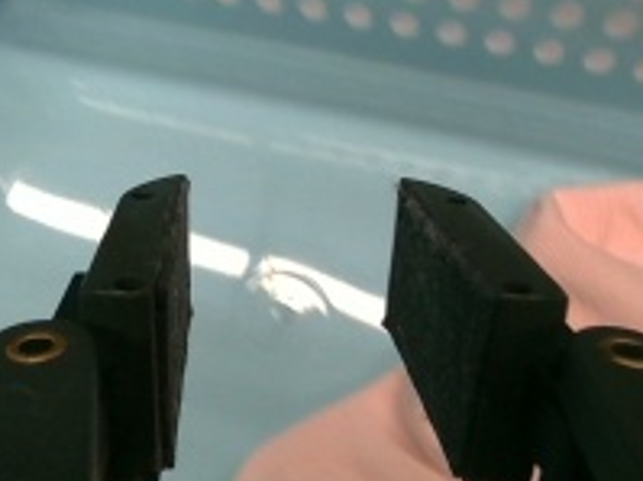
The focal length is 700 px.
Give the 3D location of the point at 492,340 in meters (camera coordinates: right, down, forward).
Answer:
(0.018, 0.010, 0.077)

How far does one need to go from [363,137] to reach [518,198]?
0.052 m

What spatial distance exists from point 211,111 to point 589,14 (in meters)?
0.118

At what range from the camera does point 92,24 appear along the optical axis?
245mm

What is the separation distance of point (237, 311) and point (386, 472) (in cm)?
6.1

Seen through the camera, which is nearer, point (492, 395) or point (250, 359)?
point (492, 395)

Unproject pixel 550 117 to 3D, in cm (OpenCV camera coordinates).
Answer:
(7.3, -4.0, 23.6)

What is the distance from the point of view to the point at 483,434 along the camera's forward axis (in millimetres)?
80

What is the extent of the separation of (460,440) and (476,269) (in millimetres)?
19

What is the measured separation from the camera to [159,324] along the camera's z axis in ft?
0.250

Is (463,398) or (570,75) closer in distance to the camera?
(463,398)

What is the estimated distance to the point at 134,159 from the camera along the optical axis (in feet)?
0.743

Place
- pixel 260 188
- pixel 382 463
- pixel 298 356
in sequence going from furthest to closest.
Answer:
pixel 260 188
pixel 298 356
pixel 382 463

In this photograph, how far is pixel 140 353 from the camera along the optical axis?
2.90 inches

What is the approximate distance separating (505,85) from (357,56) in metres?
0.049

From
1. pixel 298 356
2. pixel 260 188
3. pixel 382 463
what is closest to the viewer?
pixel 382 463

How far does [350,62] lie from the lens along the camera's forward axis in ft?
0.790

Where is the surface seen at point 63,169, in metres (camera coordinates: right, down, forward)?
(-0.086, -0.024, 0.224)

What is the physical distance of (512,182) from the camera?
22.9 cm

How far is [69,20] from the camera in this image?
0.246 metres

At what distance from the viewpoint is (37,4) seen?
24.7 centimetres

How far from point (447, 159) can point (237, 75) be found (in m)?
0.076

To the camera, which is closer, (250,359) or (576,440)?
(576,440)
